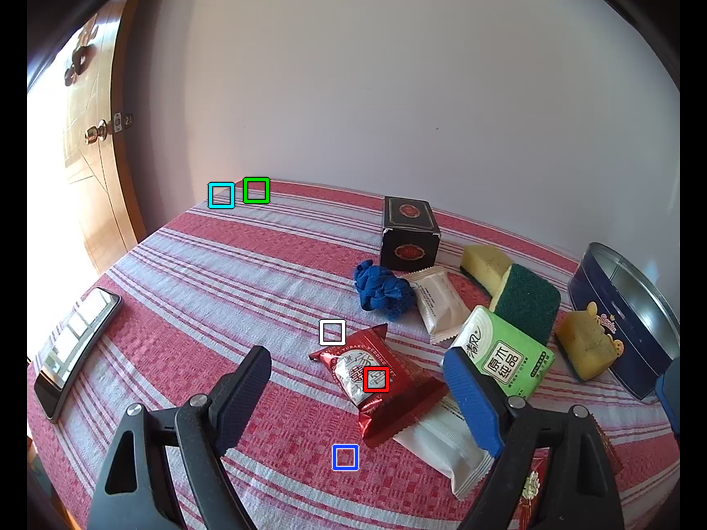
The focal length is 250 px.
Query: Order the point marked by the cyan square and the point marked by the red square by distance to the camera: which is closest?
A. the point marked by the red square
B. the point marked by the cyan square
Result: A
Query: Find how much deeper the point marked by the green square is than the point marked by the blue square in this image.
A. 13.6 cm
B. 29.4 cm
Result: B
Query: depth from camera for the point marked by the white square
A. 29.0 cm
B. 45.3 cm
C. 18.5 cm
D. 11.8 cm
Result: C
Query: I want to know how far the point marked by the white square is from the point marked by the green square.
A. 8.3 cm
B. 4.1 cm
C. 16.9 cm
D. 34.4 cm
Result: D
